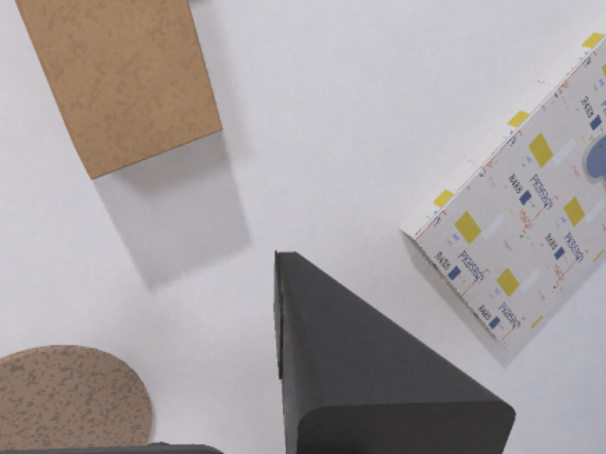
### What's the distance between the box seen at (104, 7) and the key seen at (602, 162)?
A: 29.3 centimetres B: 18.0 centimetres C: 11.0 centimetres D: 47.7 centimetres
A

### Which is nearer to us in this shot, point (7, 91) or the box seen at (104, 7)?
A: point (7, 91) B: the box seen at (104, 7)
B

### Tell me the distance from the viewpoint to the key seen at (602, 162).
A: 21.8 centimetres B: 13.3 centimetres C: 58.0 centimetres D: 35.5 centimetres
D

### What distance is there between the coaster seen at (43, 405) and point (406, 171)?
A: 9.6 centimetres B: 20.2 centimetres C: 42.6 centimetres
B

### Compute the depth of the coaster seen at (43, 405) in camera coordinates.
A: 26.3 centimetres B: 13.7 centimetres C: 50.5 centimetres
A

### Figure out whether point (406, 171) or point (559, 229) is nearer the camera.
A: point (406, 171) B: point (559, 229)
A

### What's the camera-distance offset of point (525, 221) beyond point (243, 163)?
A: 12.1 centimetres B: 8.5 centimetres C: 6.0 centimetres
B

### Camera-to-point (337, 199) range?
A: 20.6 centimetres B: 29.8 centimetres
B

